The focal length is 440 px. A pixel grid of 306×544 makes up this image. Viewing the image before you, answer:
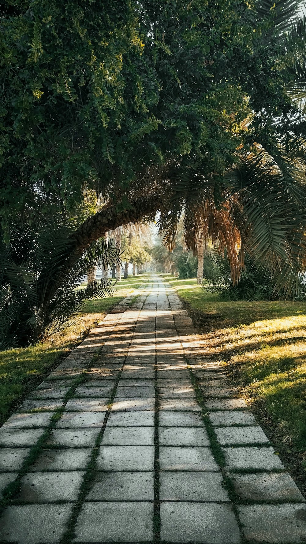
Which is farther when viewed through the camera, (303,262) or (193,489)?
(303,262)

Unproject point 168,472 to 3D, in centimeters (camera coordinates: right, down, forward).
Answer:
(10, 136, 301)

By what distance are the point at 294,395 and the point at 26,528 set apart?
296cm

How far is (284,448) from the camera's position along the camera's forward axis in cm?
342

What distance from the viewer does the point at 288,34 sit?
616cm

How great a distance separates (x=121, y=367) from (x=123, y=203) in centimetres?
240

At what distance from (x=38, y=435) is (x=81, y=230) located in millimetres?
4718

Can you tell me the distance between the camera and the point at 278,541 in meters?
2.30

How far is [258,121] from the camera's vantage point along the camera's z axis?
17.2ft

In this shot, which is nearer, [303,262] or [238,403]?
[238,403]

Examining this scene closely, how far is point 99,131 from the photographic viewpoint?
3885 millimetres

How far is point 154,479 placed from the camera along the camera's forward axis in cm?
292

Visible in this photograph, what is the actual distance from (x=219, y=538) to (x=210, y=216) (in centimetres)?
691

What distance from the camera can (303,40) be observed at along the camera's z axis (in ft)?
17.4

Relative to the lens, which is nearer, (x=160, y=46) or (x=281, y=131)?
(x=160, y=46)

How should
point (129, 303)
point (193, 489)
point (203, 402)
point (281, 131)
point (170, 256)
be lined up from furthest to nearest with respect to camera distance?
point (170, 256) > point (129, 303) > point (281, 131) > point (203, 402) > point (193, 489)

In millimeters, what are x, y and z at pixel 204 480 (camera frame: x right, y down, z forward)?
(334, 1363, 2893)

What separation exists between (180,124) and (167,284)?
26.6 meters

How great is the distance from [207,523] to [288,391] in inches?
95.4

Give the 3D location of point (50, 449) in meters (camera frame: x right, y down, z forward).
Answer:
(-0.79, 1.36, 3.40)

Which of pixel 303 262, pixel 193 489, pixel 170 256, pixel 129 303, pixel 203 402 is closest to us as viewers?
pixel 193 489

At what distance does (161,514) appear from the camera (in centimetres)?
252

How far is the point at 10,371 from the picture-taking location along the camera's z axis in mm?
5812
